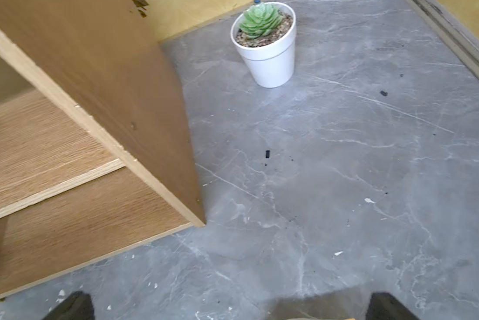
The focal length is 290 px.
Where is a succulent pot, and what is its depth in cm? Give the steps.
Location: (269, 60)
Opposite edges: (242, 58), (295, 32)
Span in the image = √((295 - 242)² + (58 - 32)²) = 59 px
Actual span ≈ 7.7 cm
Distance from the camera = focal length × actual span / span in the image = 290 × 7.7 / 59 = 37.8 cm
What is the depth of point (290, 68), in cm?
44.7
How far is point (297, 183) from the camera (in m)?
0.372
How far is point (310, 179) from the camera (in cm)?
37.1
